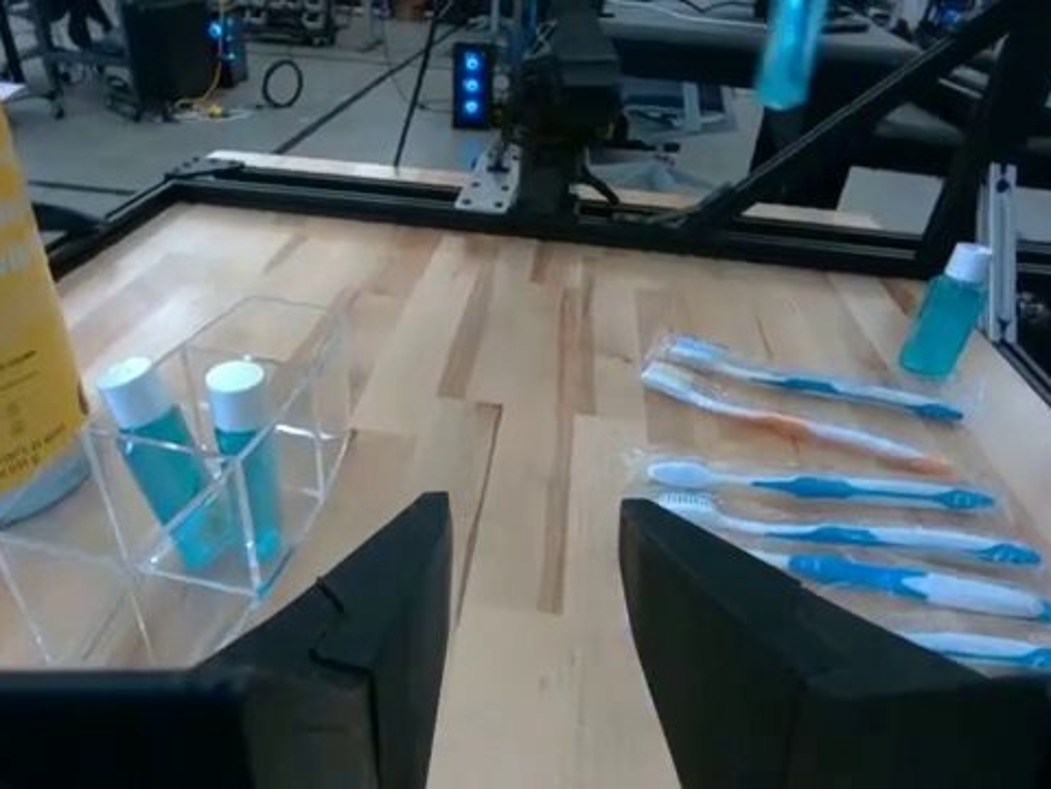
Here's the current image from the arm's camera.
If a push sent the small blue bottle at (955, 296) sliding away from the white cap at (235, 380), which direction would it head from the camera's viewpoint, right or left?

right

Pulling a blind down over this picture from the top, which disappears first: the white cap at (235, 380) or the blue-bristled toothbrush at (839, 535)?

the white cap

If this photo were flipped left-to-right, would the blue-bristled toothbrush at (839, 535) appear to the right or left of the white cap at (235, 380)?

left

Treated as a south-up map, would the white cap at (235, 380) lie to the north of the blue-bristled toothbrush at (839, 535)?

no

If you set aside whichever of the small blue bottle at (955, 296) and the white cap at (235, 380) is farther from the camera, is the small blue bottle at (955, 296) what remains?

no

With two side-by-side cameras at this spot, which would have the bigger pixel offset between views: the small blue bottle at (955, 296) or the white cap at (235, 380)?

the white cap

